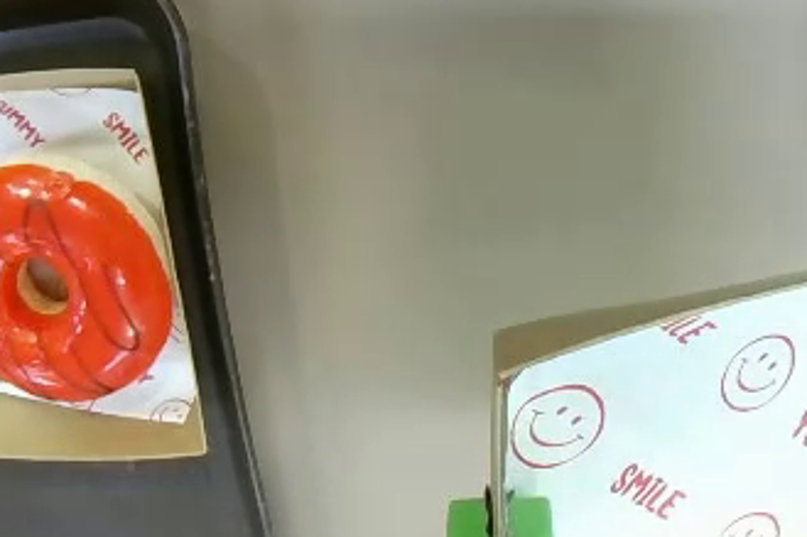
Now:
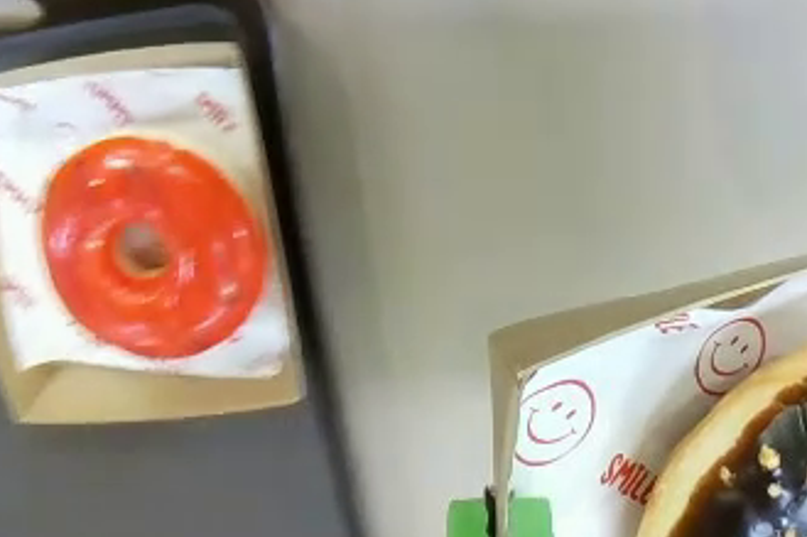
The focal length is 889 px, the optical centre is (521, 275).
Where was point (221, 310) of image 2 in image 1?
[124, 353]
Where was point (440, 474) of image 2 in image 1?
[366, 525]
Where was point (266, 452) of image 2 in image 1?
[182, 492]
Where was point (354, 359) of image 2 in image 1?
[275, 403]
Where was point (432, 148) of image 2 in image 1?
[361, 185]
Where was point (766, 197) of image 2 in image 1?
[732, 254]
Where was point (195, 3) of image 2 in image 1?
[108, 17]
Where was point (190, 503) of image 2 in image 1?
[107, 536]
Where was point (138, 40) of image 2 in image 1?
[49, 54]
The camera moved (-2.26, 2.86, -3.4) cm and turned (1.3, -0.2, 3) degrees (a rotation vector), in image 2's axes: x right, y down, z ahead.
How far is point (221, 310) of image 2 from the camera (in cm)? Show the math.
In image 1: (124, 353)
Lens distortion: too large to triangulate
Depth ≈ 32.3 cm
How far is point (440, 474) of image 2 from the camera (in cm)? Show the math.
In image 1: (366, 525)
Lens distortion: too large to triangulate
Depth ≈ 40.9 cm
